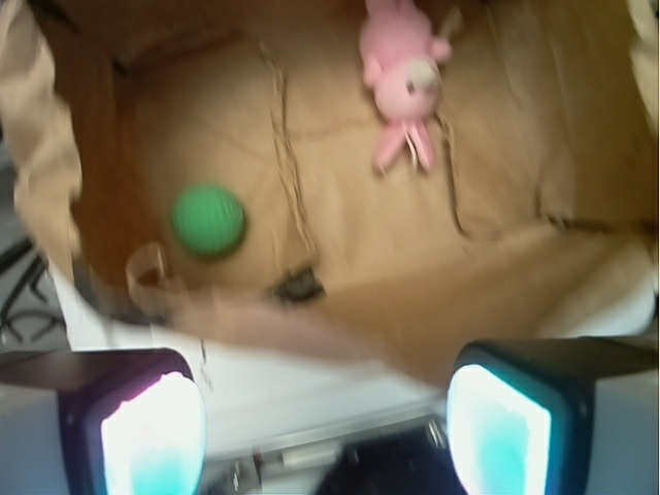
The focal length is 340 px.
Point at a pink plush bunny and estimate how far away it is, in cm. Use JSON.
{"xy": [404, 83], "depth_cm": 19.9}
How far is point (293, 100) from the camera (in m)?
0.228
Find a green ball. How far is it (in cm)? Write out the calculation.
Position in the image: (209, 220)
Endpoints: (171, 221), (244, 221)
Apparent span = 244 − 171 = 73 px
Real span ≈ 4.5 cm
Distance from the camera = focal length × real span / apparent span = 340 × 4.5 / 73 = 21.0 cm
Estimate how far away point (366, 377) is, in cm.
21.1
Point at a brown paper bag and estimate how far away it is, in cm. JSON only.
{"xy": [433, 259], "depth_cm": 23.0}
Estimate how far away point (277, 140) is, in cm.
22.6
